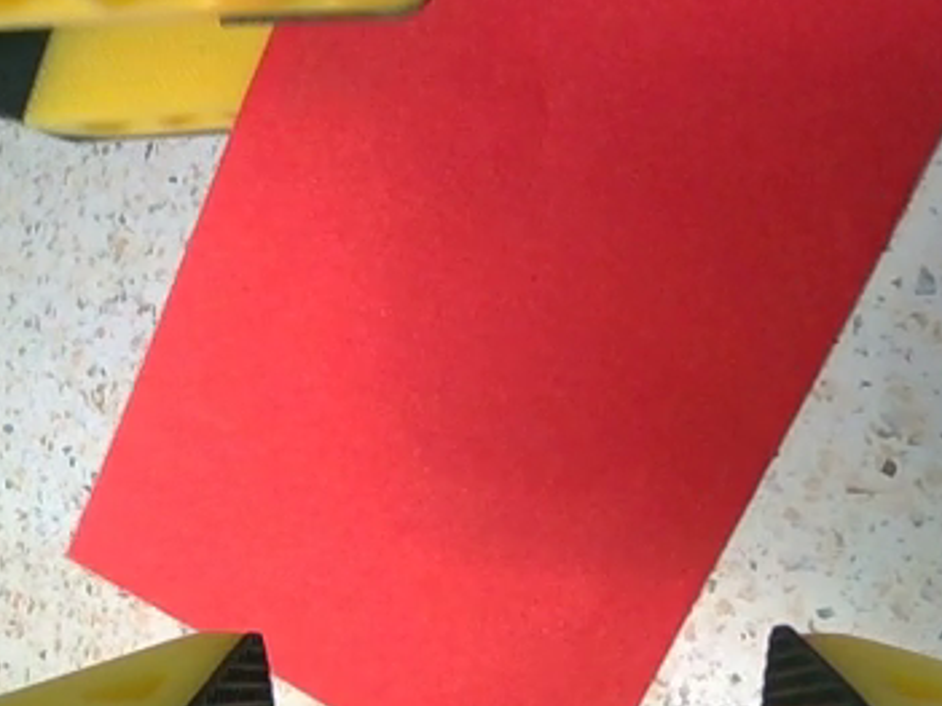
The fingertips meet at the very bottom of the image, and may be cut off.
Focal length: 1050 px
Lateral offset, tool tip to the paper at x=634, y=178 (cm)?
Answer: 1.9 centimetres to the right to line up with the paper at x=634, y=178.
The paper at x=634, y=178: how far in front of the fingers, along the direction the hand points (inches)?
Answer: 3.7 inches more.
